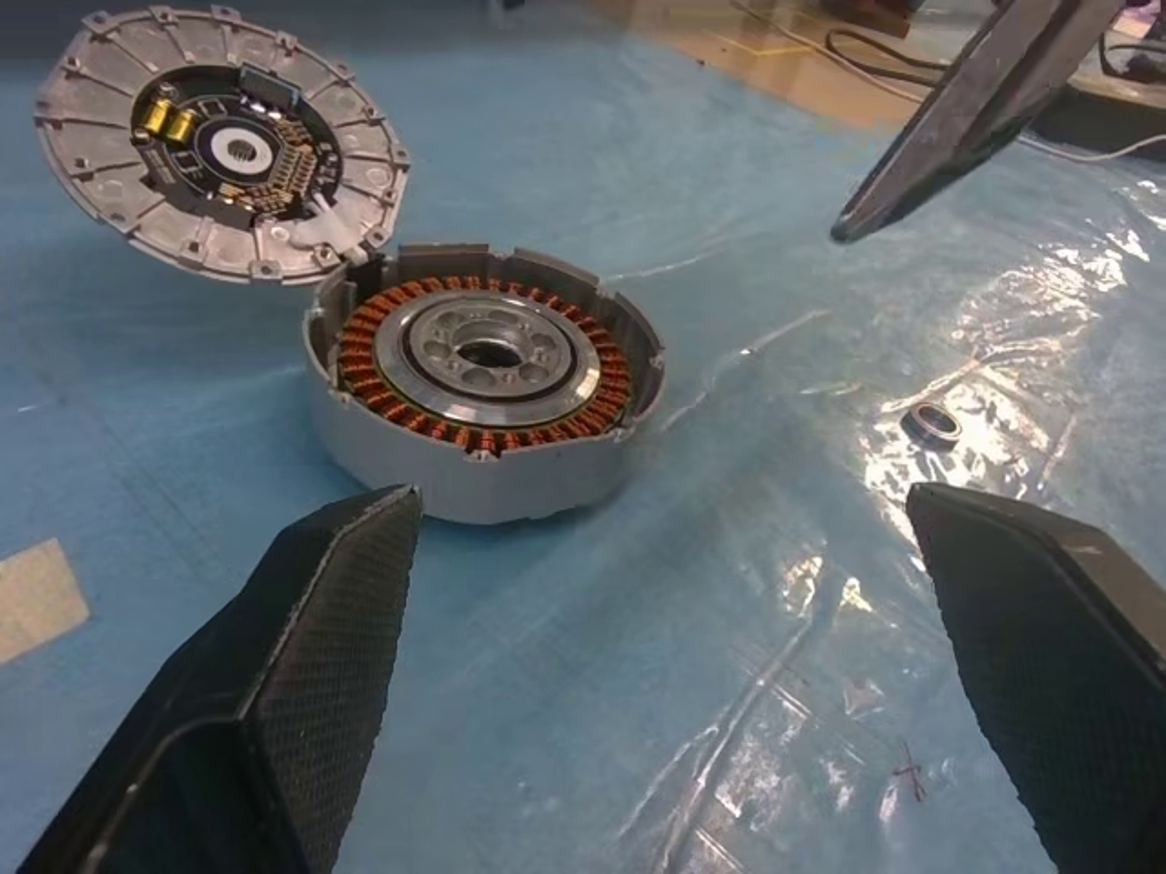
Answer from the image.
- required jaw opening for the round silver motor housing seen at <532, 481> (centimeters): 8.7
